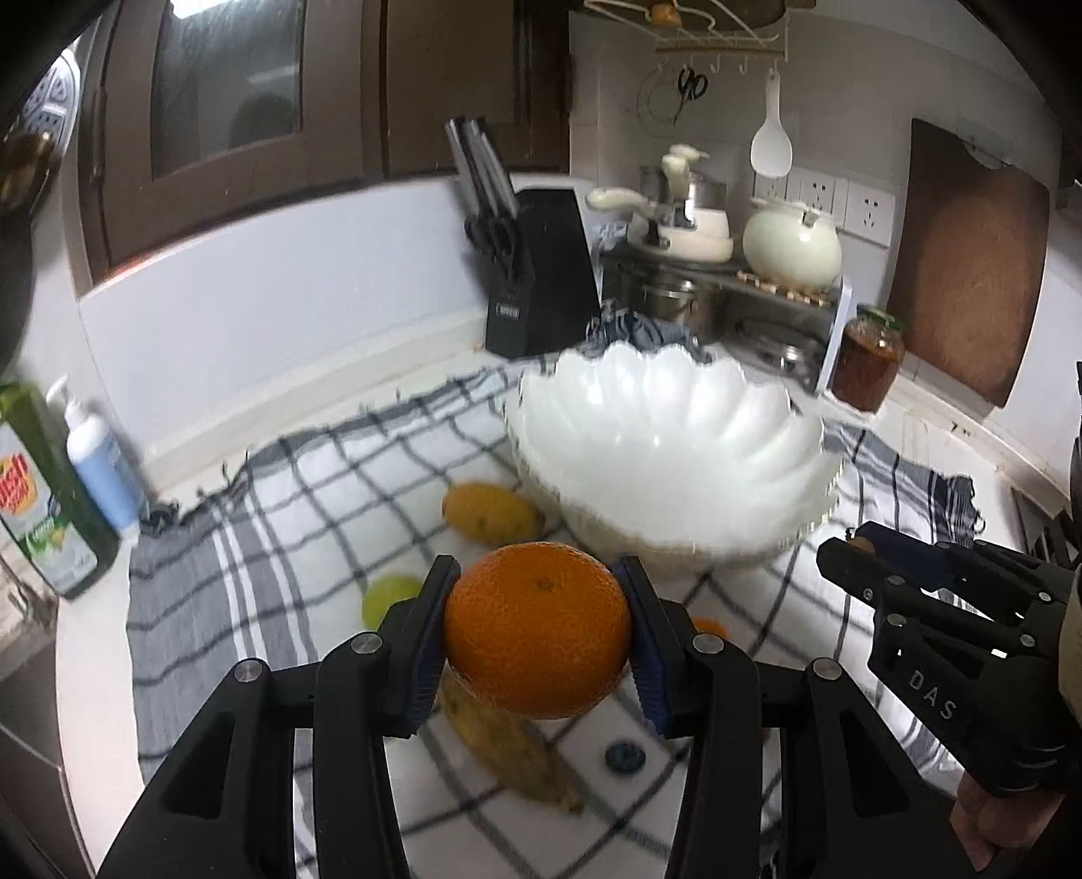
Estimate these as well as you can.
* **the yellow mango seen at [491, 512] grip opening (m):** 0.046
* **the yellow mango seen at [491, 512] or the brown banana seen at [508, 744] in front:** brown banana
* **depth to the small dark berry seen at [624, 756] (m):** 0.172
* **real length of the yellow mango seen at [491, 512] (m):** 0.078
